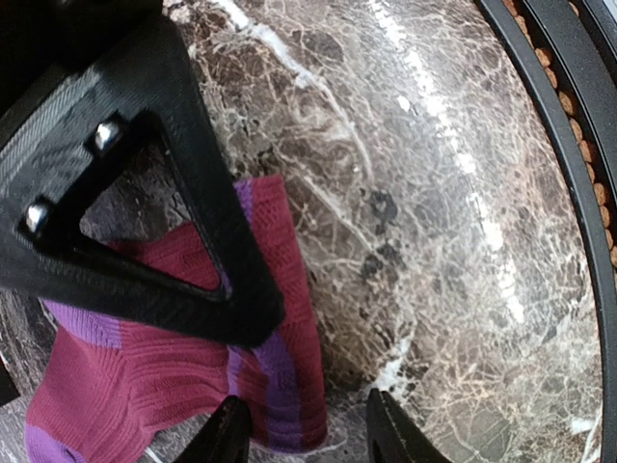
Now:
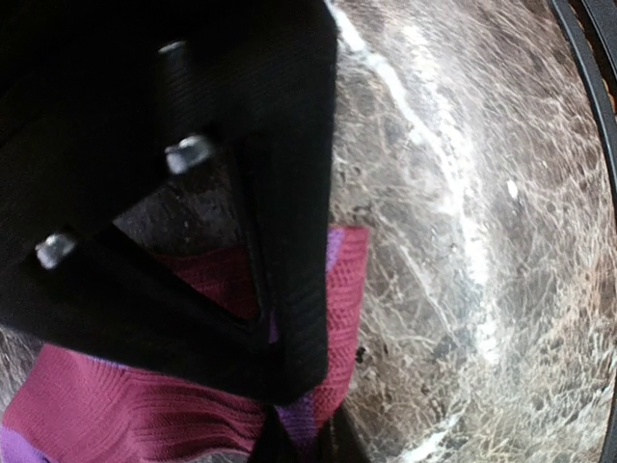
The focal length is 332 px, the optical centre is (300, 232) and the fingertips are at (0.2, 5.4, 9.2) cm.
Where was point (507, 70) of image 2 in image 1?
[381, 2]
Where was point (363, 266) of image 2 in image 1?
[284, 204]
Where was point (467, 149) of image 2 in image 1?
[350, 80]
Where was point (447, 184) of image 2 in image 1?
[337, 114]
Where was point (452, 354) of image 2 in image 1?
[381, 273]
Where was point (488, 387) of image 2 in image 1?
[432, 305]
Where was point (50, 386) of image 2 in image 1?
[63, 377]
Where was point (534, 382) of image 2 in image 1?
[486, 295]
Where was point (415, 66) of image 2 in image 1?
[293, 24]
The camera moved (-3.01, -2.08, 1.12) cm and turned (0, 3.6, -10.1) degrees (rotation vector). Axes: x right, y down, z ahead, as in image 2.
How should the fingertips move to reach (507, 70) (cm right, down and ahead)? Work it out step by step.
In image 1: (381, 2)
Lens distortion: too large to triangulate
Estimated depth ~ 8.1 cm
Right of the camera ~ 6.4 cm
Down from the camera ~ -5.0 cm
Offset = (right, down, depth) - fingertips = (6.4, -5.0, 8.1) - (0.2, 5.4, 9.2) = (6.2, -10.4, -1.1) cm
Between the fingers? no
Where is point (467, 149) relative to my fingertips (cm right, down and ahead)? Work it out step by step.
In image 1: (350, 80)
Lens distortion: too large to triangulate
Estimated depth ~ 8.5 cm
Right of the camera ~ 4.8 cm
Down from the camera ~ -2.4 cm
Offset = (right, down, depth) - fingertips = (4.8, -2.4, 8.5) - (0.2, 5.4, 9.2) = (4.6, -7.8, -0.7) cm
Between the fingers? no
